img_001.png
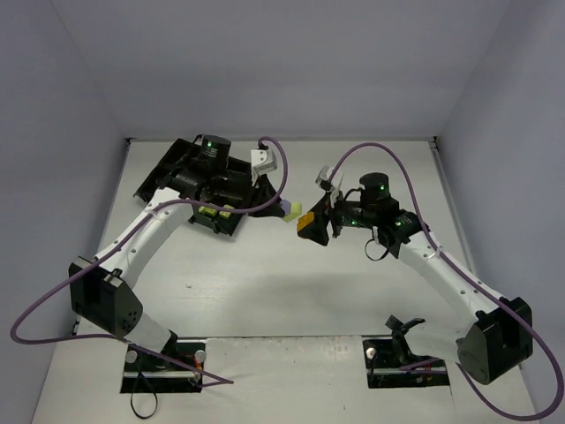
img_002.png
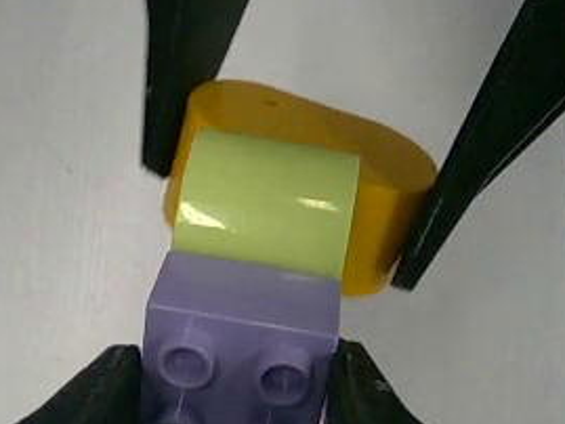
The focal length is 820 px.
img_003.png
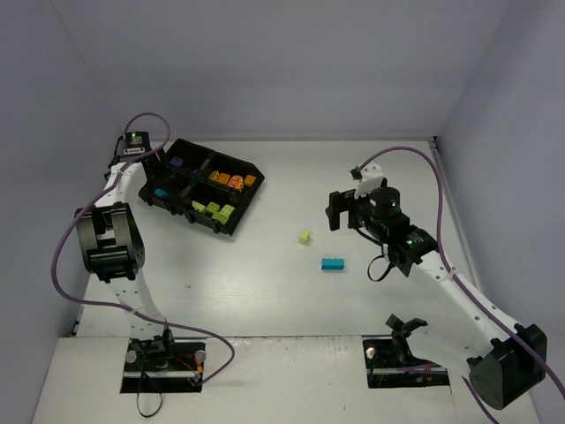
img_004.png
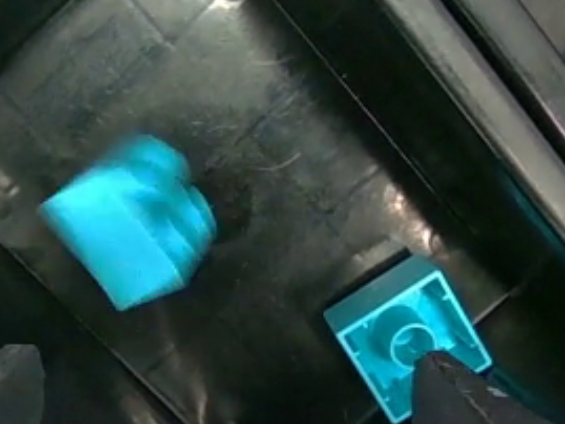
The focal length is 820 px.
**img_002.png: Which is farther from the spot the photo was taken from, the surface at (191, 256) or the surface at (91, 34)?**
the surface at (91, 34)

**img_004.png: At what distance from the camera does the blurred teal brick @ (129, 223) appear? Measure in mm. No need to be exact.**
178 mm

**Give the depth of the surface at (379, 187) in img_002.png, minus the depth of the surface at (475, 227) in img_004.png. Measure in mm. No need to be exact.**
-39 mm

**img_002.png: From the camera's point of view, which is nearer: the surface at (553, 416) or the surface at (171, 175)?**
the surface at (171, 175)

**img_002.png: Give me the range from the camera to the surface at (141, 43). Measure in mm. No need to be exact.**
468 mm

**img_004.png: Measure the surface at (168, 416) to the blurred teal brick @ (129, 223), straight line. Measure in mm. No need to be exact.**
73 mm

